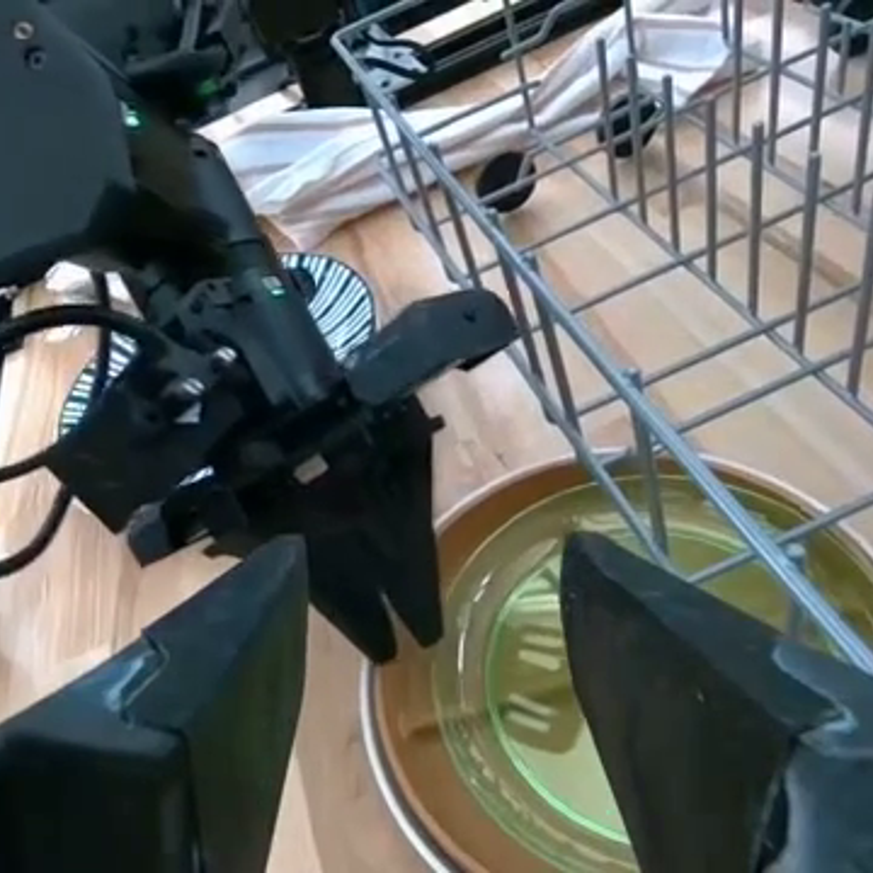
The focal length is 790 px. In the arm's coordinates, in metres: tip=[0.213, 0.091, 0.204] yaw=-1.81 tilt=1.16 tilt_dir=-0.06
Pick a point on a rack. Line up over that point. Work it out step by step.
Rack: pixel (823, 289)
Spot straight below the gripper: below the image
Error right in the image ≈ 0.151 m
Error up in the image ≈ 0.278 m
Image right, in the arm's axes = (cos(yaw), sin(yaw)) = (cos(-1.81), sin(-1.81)) = (-0.237, -0.972)
Image up, in the arm's axes = (-sin(yaw), cos(yaw)) = (0.972, -0.237)
Move = error right · image right + error up · image up = 0.151 · (-0.237, -0.972) + 0.278 · (0.972, -0.237) = (0.234, -0.213) m
New position = tip + move = (0.213, 0.091) + (0.234, -0.213) = (0.447, -0.122) m
Length of the move = √(0.234² + (-0.213)²) = 0.316 m
Lined up already (within 0.02 m)? 0.316 ≥ 0.02, so no
